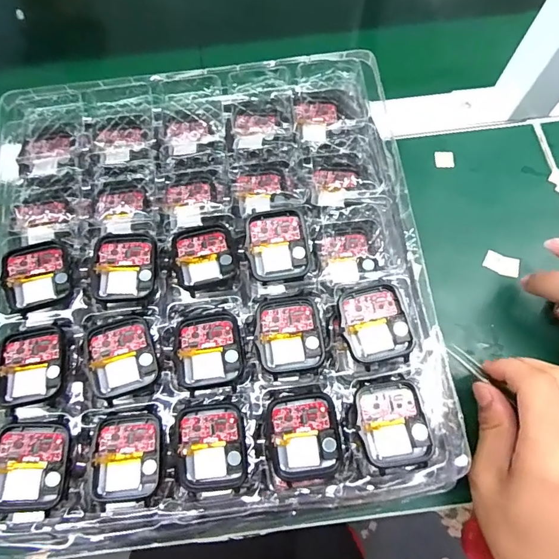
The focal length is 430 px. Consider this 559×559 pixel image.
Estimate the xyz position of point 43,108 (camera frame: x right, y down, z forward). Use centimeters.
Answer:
(-17.1, -12.3, 30.7)

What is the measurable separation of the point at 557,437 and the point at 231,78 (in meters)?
0.30

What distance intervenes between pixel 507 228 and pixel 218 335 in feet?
0.87

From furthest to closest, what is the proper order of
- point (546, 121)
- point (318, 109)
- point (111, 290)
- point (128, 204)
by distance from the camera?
point (546, 121), point (318, 109), point (128, 204), point (111, 290)

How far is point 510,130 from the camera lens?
0.40m

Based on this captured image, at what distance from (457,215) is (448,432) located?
19.9cm

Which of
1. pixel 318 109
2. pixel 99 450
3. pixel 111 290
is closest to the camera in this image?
pixel 99 450

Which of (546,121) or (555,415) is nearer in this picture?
(555,415)

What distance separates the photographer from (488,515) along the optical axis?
0.25m

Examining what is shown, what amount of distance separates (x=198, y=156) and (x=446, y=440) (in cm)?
23.6

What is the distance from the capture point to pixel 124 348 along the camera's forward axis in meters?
0.24

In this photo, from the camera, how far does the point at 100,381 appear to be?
0.768 feet

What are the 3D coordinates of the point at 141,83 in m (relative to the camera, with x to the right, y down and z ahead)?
(-0.101, -0.143, 0.312)

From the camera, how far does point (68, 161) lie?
0.29 m

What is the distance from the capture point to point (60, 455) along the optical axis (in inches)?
8.94

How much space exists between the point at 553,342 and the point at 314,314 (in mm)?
199

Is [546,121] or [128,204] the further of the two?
[546,121]

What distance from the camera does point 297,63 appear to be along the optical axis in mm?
307

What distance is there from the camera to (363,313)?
24.7 cm

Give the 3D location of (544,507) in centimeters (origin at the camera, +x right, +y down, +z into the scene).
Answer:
(14.1, 12.2, 22.9)

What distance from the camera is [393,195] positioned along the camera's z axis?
0.920 feet

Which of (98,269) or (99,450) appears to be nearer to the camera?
(99,450)

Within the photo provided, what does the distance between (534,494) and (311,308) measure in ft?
0.51
